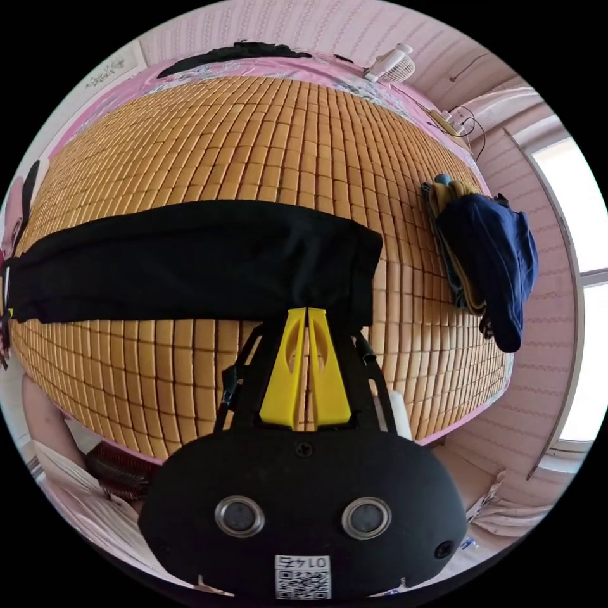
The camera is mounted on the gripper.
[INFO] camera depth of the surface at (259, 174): 0.24m
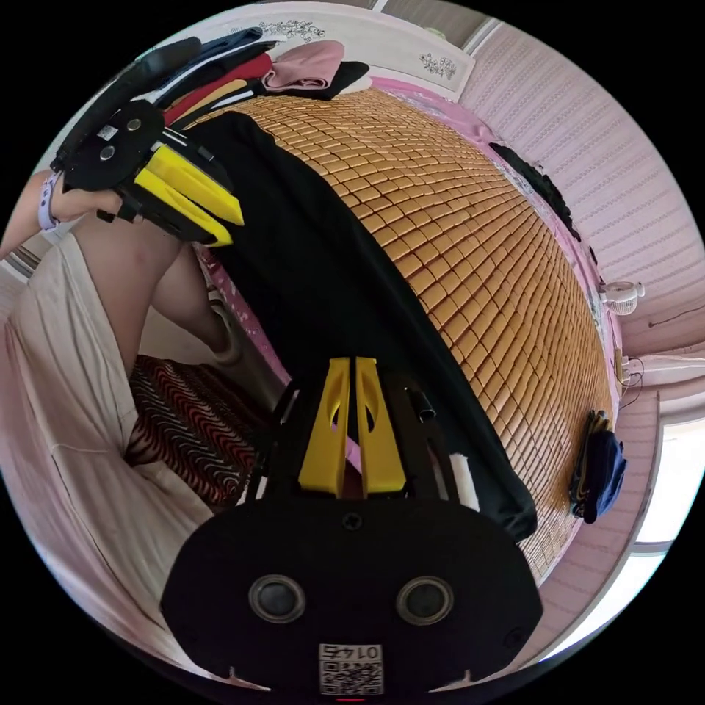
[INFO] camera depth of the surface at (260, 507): 0.05m
